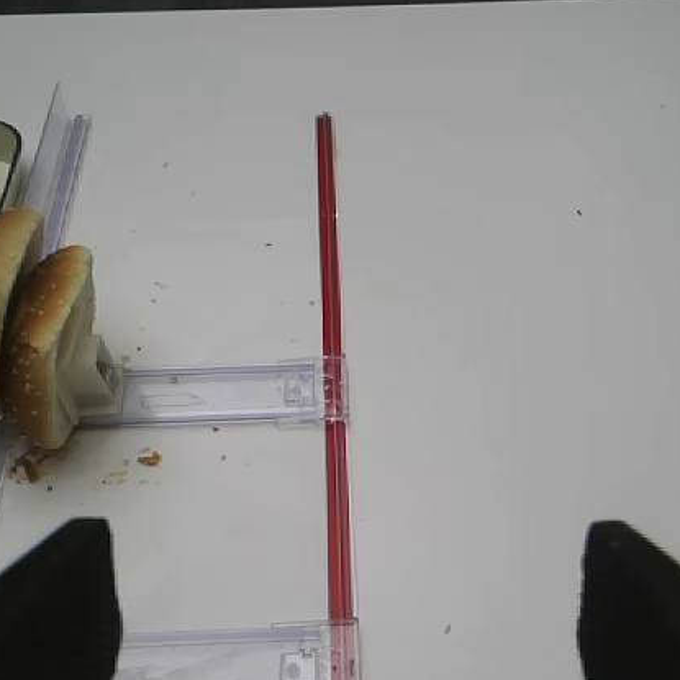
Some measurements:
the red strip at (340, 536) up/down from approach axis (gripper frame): down: 13.3 cm
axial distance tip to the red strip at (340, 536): 20.9 cm
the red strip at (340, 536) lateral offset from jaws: left: 0.3 cm
